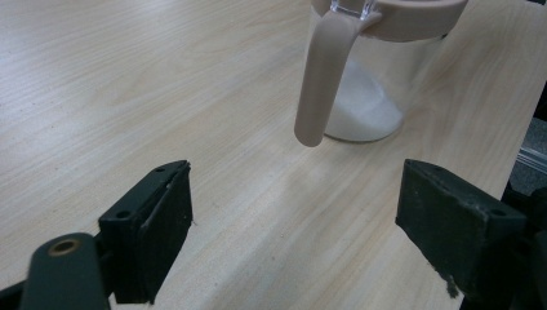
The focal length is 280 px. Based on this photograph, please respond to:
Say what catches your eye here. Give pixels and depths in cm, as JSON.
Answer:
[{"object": "jar", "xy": [361, 83], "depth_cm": 15.8}, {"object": "beige strap", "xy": [323, 78], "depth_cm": 12.7}]

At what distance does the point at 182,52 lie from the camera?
9.97 inches

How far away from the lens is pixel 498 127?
0.691ft

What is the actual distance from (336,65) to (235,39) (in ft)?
0.59

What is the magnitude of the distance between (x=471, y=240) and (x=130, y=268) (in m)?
0.08

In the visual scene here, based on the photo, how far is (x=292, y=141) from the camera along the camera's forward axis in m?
0.19

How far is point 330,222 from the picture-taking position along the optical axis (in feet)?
0.51

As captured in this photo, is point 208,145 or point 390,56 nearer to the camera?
point 390,56

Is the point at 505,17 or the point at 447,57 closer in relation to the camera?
the point at 447,57

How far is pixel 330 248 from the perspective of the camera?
145 millimetres

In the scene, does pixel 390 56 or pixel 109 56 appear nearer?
pixel 390 56

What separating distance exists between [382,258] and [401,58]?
10.4cm

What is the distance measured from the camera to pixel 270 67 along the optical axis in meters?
0.24

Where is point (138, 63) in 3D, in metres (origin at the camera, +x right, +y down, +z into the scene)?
(-0.115, -0.078, 0.238)

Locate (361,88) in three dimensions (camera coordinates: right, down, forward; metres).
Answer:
(0.051, -0.038, 0.161)

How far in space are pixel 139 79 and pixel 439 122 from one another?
0.24 meters

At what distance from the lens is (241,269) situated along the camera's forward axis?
0.446 feet

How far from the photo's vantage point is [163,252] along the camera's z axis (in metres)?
0.08
